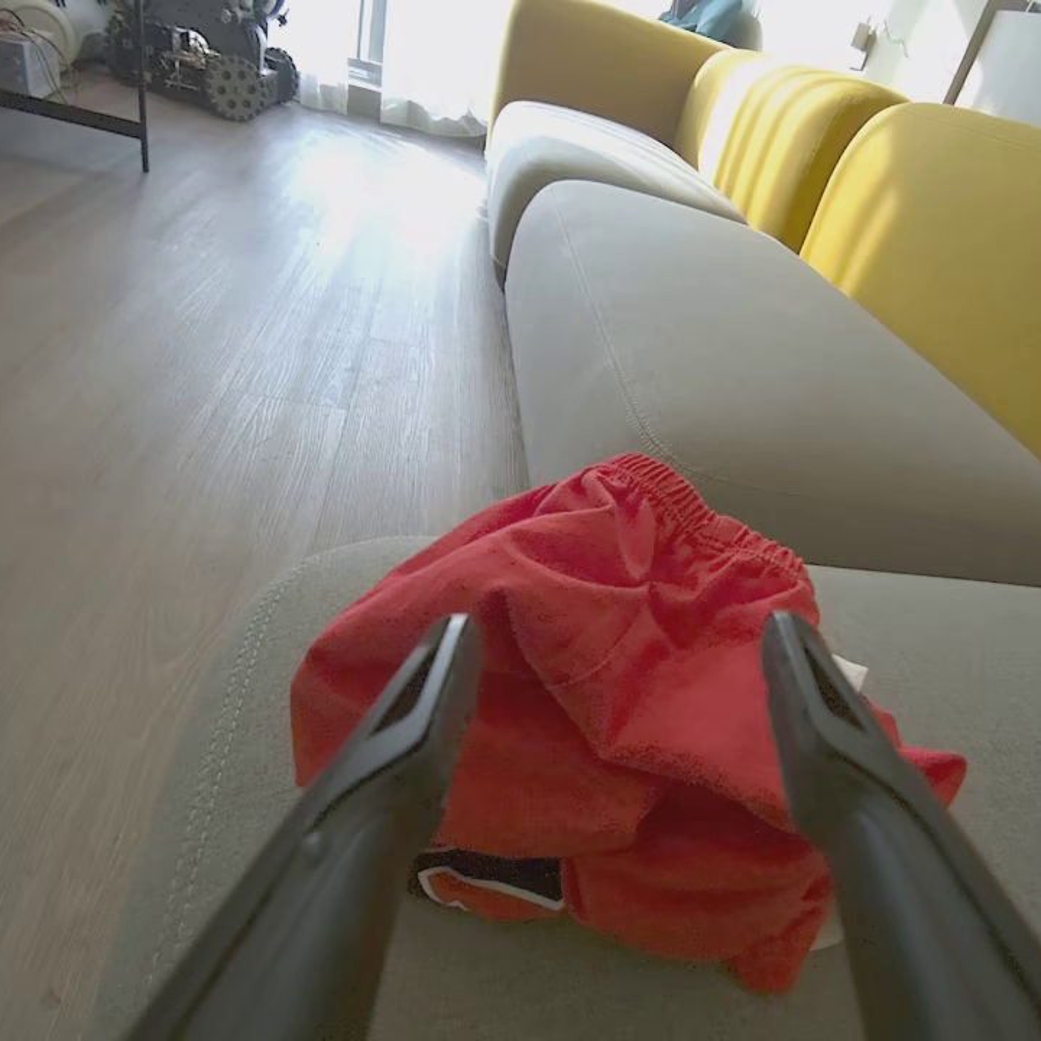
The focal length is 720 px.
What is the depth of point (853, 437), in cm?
70.0
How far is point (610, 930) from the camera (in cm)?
20.3
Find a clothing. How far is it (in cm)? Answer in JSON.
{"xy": [618, 587], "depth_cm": 19.0}
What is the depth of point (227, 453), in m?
1.023
